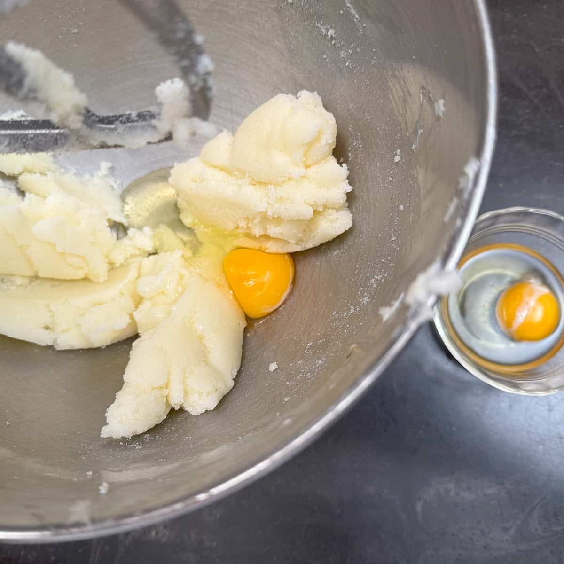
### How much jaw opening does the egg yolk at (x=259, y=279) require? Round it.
Roughly 4 centimeters

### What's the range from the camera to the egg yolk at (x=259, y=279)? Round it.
Roughly 36 centimeters

